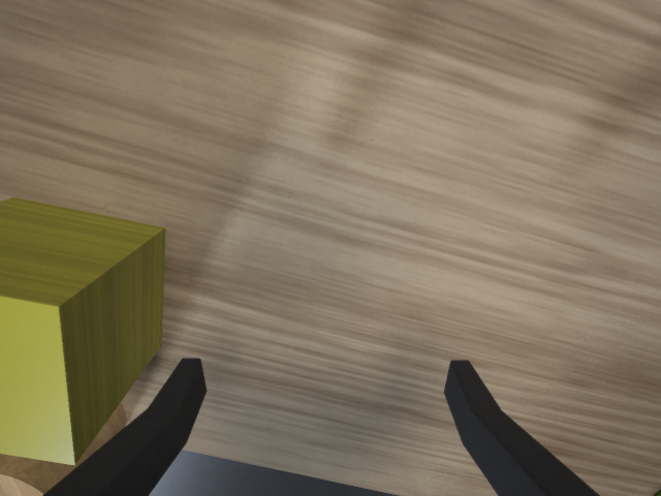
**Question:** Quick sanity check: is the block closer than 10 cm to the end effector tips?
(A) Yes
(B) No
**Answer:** A

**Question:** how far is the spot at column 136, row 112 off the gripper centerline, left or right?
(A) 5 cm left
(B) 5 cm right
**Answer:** A

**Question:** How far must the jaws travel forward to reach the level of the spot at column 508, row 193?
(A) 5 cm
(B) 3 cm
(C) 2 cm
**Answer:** B

